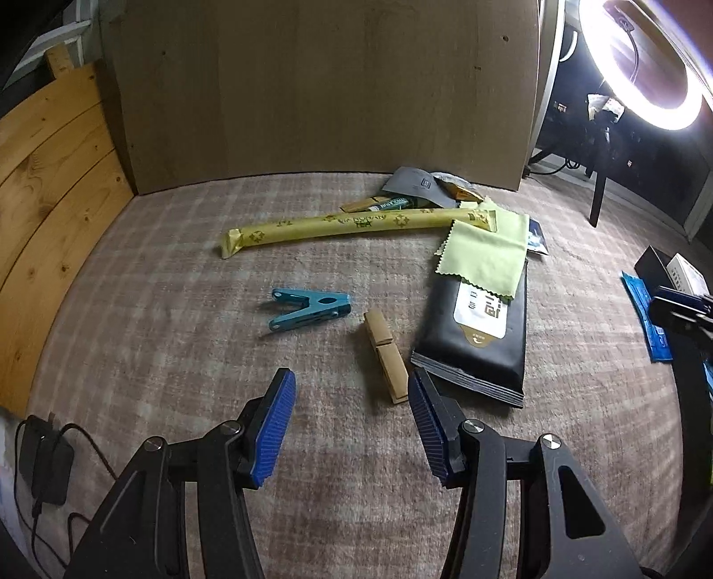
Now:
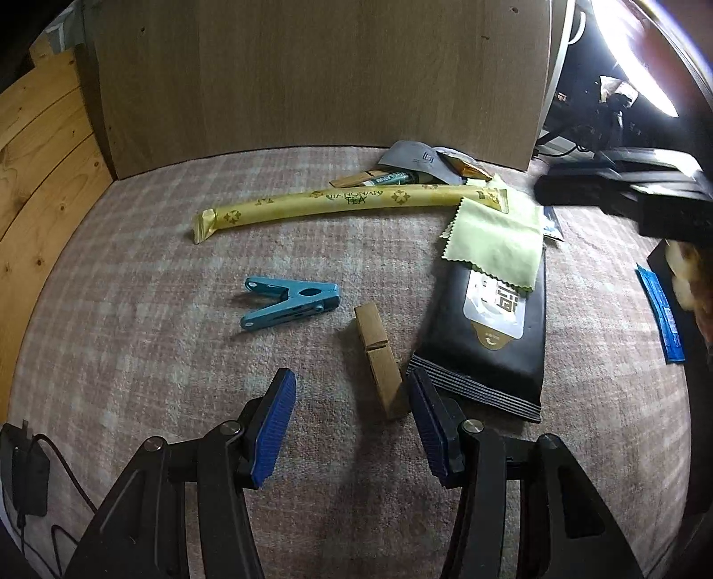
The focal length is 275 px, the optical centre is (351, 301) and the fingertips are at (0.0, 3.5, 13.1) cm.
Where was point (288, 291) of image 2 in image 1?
[308, 300]
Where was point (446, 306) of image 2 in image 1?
[439, 312]
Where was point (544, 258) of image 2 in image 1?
[526, 271]
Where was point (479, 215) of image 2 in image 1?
[469, 235]
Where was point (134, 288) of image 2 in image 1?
[167, 296]
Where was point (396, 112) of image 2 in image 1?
[398, 141]
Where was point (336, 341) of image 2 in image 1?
[348, 340]
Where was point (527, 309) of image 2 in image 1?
[508, 314]
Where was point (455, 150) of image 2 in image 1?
[451, 175]
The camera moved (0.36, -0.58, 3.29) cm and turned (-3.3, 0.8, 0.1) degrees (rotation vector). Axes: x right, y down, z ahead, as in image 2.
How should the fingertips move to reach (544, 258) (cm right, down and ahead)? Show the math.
Match in image 1: (526, 271)
Lens distortion: too large to triangulate
Estimated depth ≈ 16.5 cm
Right of the camera ≈ 14.3 cm
Down from the camera ≈ -3.1 cm
From the fingertips = (right, down, depth) - fingertips = (14.3, -3.1, 16.5) - (0.0, 3.5, 13.1) = (14.3, -6.6, 3.4) cm
Would closing now pinch that exact spot? no
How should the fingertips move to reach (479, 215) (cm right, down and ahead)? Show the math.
Match in image 1: (469, 235)
Lens distortion: too large to triangulate
Estimated depth ≈ 17.9 cm
Right of the camera ≈ 9.4 cm
Down from the camera ≈ -6.3 cm
From the fingertips = (right, down, depth) - fingertips = (9.4, -6.3, 17.9) - (0.0, 3.5, 13.1) = (9.4, -9.8, 4.8) cm
Would closing now pinch that exact spot? no
